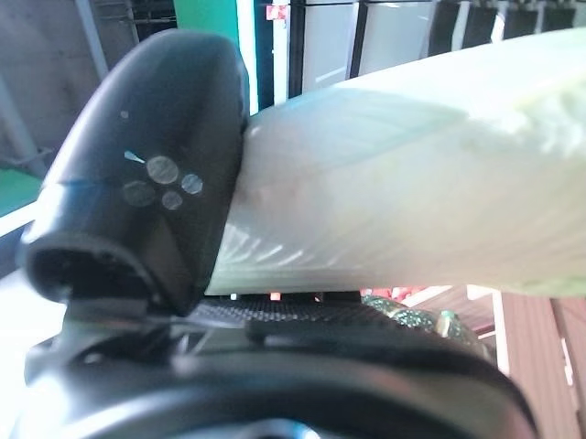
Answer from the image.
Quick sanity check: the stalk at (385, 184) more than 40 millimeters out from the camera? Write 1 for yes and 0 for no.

1

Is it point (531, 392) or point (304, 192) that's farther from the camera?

Point (531, 392)

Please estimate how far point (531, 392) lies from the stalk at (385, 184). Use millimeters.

About 213 millimeters

